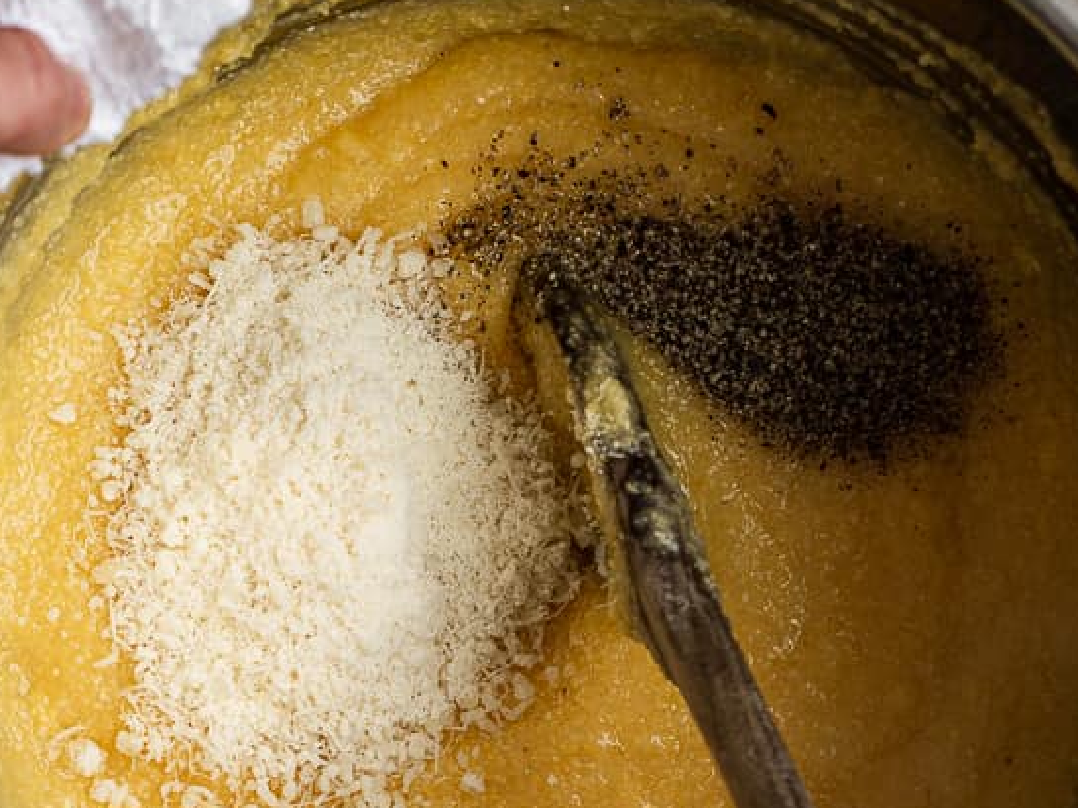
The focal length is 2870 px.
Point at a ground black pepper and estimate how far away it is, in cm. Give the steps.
Position in the image: (764, 299)
Opposite edges: (479, 189), (984, 386)
Span in the image = √((984 - 479)² + (386 - 189)²) = 542 px
Real span ≈ 9.5 cm
Depth = focal length × real span / span in the image = 2870 × 9.5 / 542 = 50.3 cm
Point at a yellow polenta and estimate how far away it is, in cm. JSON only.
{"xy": [600, 785], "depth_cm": 50.4}
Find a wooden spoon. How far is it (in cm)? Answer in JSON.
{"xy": [758, 773], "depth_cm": 44.4}
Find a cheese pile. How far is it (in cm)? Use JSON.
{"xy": [321, 529], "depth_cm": 49.0}
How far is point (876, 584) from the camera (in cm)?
50.6
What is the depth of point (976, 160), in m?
0.497
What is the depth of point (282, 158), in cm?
50.6
